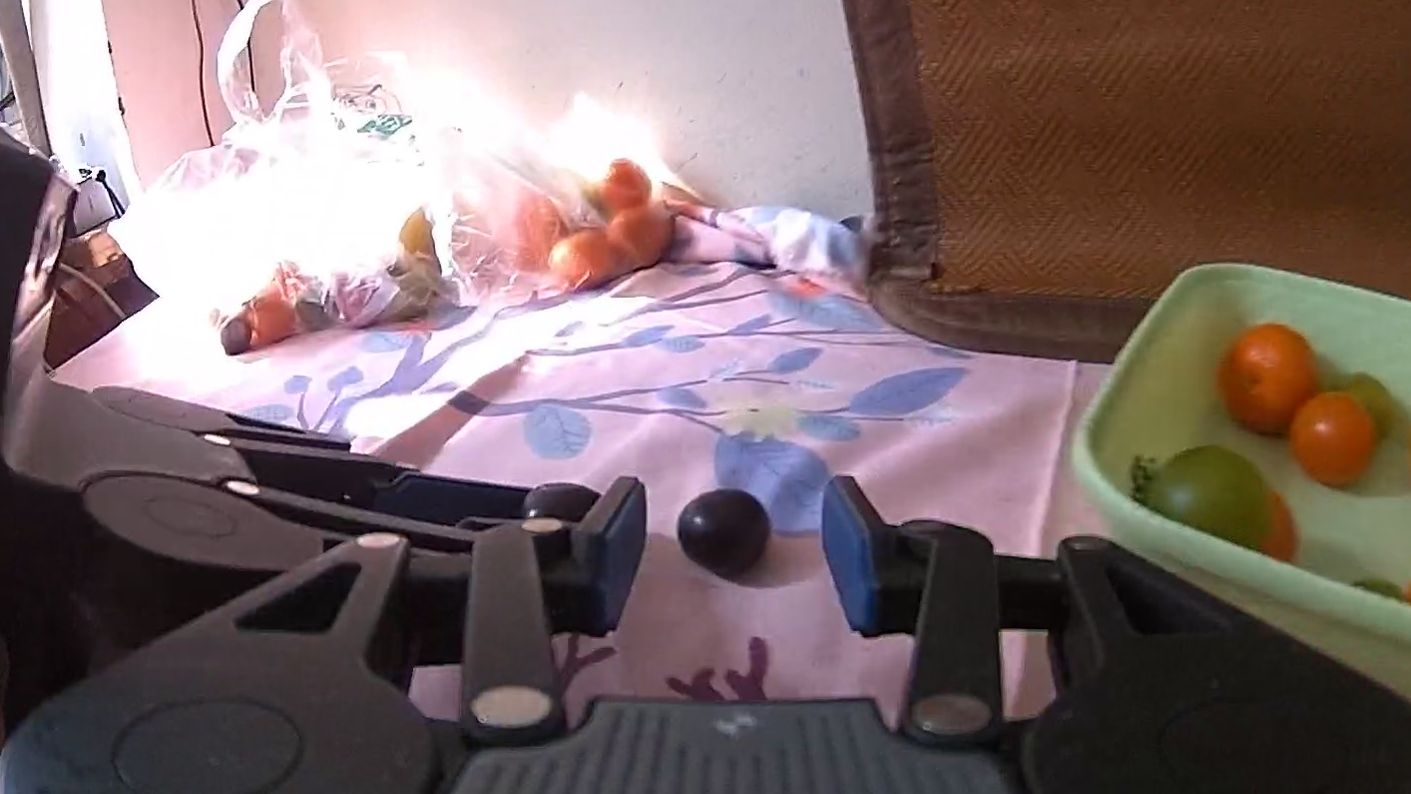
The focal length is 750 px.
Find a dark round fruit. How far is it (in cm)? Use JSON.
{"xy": [722, 526], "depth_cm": 19.9}
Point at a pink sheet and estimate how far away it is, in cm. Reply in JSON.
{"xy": [700, 378], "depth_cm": 31.0}
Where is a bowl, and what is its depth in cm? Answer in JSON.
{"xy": [1144, 423], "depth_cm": 18.5}
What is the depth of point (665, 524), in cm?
22.5
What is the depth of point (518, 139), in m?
0.484
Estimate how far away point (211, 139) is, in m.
0.650
